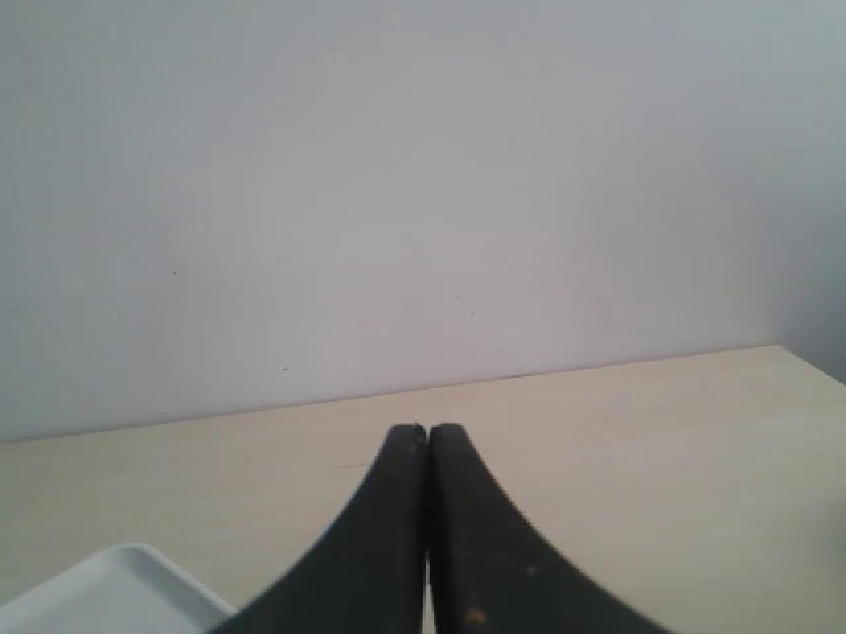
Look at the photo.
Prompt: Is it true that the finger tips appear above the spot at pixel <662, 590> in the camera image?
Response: yes

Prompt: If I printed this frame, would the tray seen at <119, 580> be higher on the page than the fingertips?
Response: no

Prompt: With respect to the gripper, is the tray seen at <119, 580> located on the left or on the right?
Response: left

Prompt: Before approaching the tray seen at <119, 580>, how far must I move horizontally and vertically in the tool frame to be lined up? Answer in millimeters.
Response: left 214 mm; down 285 mm

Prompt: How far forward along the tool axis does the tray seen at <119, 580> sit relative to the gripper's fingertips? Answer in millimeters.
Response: roughly 271 mm

